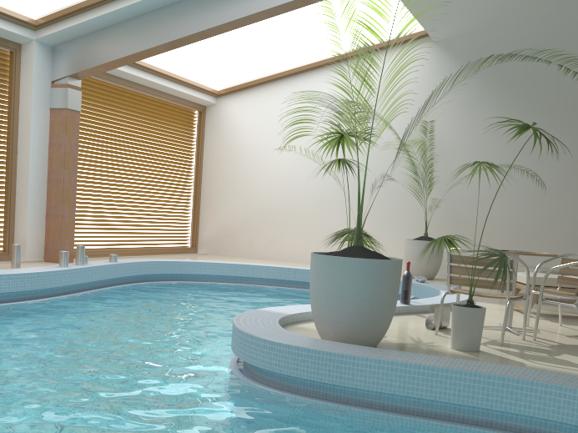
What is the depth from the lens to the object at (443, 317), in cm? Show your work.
Opposite edges: (433, 305), (433, 329)
True size across the view ~ 21.1 cm
Size in pixels = 329 - 305 = 24 px
Focal length ~ 740 px
Depth = focal length * true size / size in pixels = 740 * 21.1 / 24 = 650.6 cm
